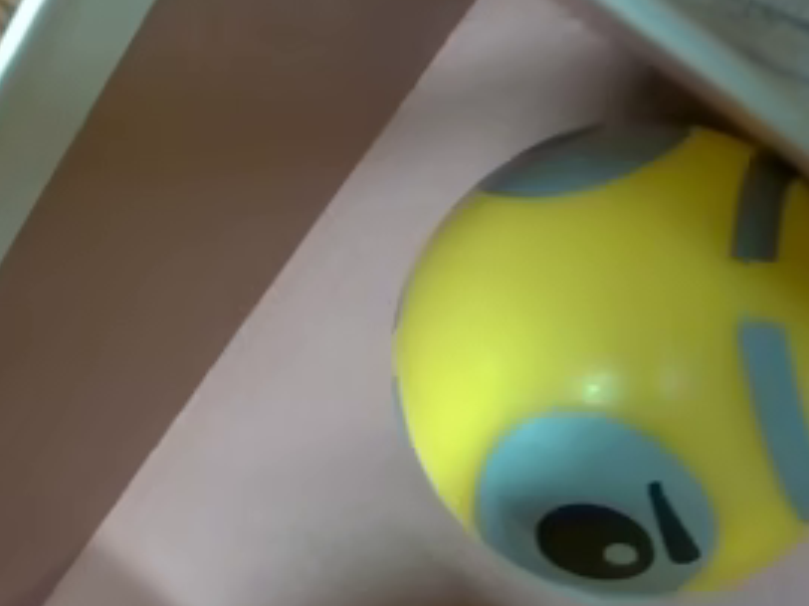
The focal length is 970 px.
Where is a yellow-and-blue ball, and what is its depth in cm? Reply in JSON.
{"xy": [643, 320], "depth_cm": 9.5}
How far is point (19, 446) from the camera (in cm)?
13.0
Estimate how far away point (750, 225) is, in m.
0.097
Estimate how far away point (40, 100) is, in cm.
8.1
